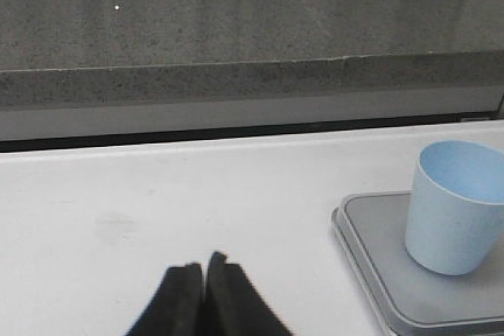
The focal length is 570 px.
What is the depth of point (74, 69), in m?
0.559
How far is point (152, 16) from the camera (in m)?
0.671
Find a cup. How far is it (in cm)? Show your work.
Position in the image: (473, 183)
Endpoints: (427, 268), (488, 146)
Size in pixels = √((488 − 427)² + (268 − 146)²) = 136 px
Actual size ≈ 10.2 cm
Depth = focal length × actual size ÷ size in pixels = 570 × 10.2 ÷ 136 = 42.8 cm
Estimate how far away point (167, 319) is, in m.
0.094
